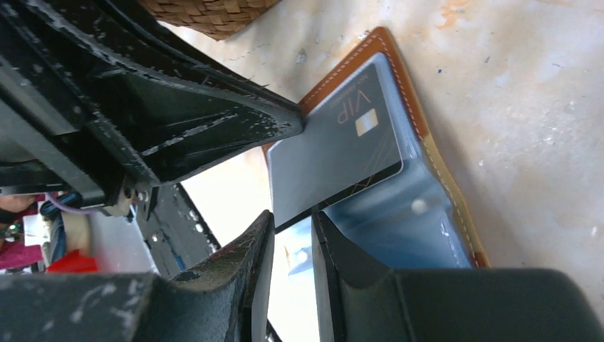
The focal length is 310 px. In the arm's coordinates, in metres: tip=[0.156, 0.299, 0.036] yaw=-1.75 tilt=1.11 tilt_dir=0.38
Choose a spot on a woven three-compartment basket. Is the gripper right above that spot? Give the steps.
Woven three-compartment basket: pixel (216, 17)
Going straight down, the gripper lands at: (296, 215)
Gap right in the picture: about -0.066 m
Gap up in the picture: about 0.117 m
Picture right, in the arm's axes = (cos(yaw), sin(yaw)) = (cos(-1.75), sin(-1.75)) = (-0.178, -0.984)
Picture up, in the arm's axes = (-sin(yaw), cos(yaw)) = (0.984, -0.178)
Move = gap right * picture right + gap up * picture up = -0.066 * (-0.178, -0.984) + 0.117 * (0.984, -0.178) = (0.127, 0.044) m
New position = tip + move = (0.156, 0.299) + (0.127, 0.044) = (0.283, 0.343) m
Length of the move = sqrt(0.127^2 + 0.044^2) = 0.134 m
Lined up (within 0.02 m)? 0.134 >= 0.02, so no
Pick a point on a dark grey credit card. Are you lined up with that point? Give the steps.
Dark grey credit card: pixel (340, 157)
Going straight down, the gripper lands at: (296, 215)
Gap right in the picture: about 0.022 m
Gap up in the picture: about 0.027 m
Picture right, in the arm's axes = (cos(yaw), sin(yaw)) = (cos(-1.75), sin(-1.75)) = (-0.178, -0.984)
Picture up, in the arm's axes = (-sin(yaw), cos(yaw)) = (0.984, -0.178)
Move = gap right * picture right + gap up * picture up = 0.022 * (-0.178, -0.984) + 0.027 * (0.984, -0.178) = (0.023, -0.026) m
New position = tip + move = (0.156, 0.299) + (0.023, -0.026) = (0.179, 0.273) m
Length of the move = sqrt(0.023^2 + (-0.026)^2) = 0.035 m
Lined up (within 0.02 m)? 0.035 >= 0.02, so no
